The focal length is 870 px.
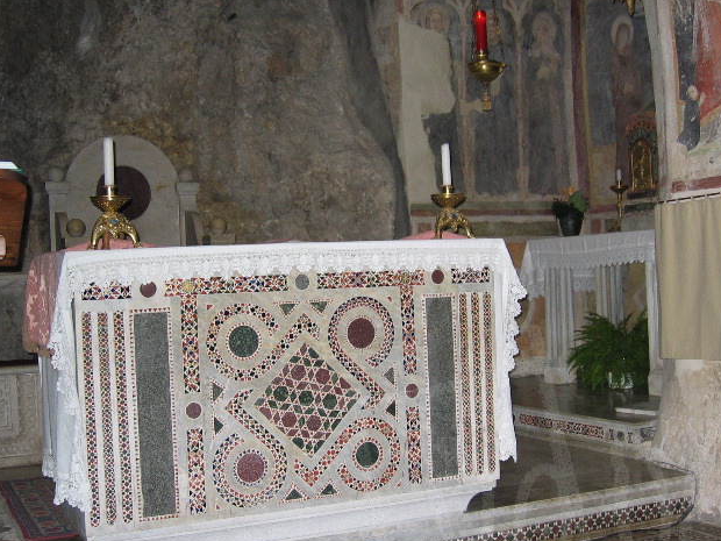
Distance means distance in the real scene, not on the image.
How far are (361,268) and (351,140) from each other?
5.30 m

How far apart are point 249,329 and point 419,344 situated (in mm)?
796

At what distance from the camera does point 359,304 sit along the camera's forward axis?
3.85m

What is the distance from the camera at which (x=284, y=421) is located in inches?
145

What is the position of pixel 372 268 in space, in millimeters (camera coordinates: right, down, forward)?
(54, -10, 3853)

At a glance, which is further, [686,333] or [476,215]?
[476,215]

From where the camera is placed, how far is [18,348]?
8.27m

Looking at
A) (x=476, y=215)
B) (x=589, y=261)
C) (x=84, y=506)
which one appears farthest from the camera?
(x=476, y=215)

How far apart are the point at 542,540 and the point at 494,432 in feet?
2.02

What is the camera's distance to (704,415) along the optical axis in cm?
477

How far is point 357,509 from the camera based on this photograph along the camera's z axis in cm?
380

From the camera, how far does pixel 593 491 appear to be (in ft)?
14.5

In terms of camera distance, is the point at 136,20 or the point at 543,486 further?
the point at 136,20

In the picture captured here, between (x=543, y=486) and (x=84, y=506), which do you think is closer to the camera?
(x=84, y=506)

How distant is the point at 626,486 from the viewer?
14.8 ft

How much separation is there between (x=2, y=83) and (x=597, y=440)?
6.53 meters

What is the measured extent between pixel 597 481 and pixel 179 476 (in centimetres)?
234

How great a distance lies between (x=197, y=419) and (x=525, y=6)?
6731mm

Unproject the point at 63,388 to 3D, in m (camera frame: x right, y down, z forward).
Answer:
(-1.15, 0.46, 3.35)

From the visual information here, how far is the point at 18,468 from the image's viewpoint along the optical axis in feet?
19.7

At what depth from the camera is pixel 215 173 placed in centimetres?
930

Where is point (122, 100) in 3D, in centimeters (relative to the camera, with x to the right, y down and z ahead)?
(-247, -176, 898)

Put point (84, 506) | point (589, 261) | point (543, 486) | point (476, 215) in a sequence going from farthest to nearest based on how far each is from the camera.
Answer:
point (476, 215) > point (589, 261) > point (543, 486) > point (84, 506)
